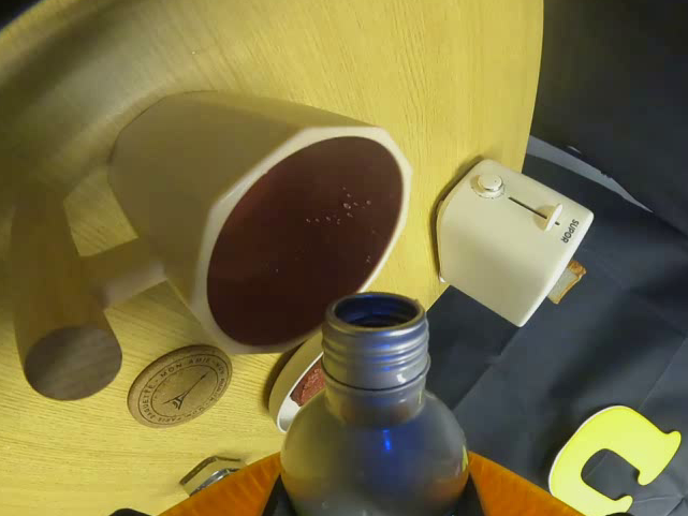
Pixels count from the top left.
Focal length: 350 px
> Give the depth of the point at (535,466) relative to the camera. Answer in centimetres. Leave out the unit.
49.3
> Do you have the white toaster in sight?
yes
> At which pixel can you see a round cork coaster, and how far away, in centimetres?
(179,385), 23.3 centimeters
> Find a cream mug. Give the pixel, then the depth in centimetres.
(190,170), 8.4 centimeters
> Checking: how far is the point at (590,195) from my camera right now, in centimetres? Leave out the unit.
72.9
